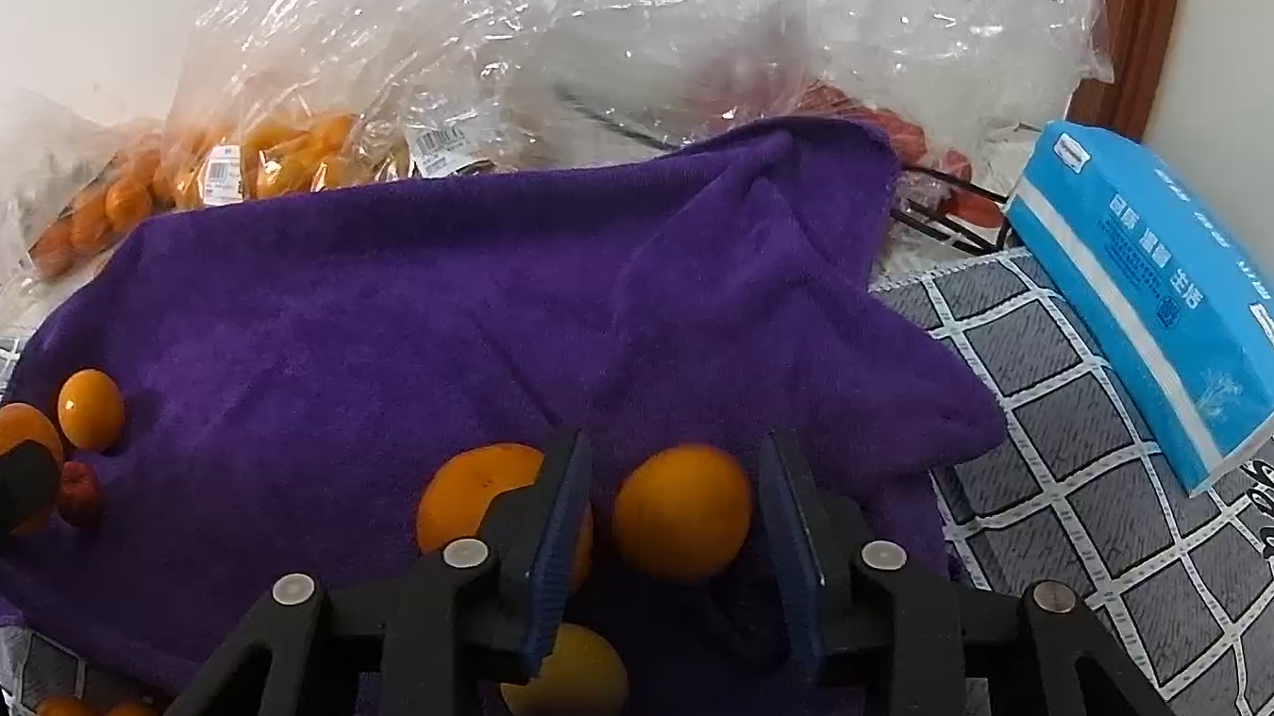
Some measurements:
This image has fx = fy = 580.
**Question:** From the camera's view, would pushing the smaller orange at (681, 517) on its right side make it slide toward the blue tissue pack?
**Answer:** No

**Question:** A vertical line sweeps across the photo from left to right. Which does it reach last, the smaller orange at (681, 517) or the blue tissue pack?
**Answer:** The blue tissue pack

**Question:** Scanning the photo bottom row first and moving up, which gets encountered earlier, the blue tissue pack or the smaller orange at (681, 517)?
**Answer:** The smaller orange

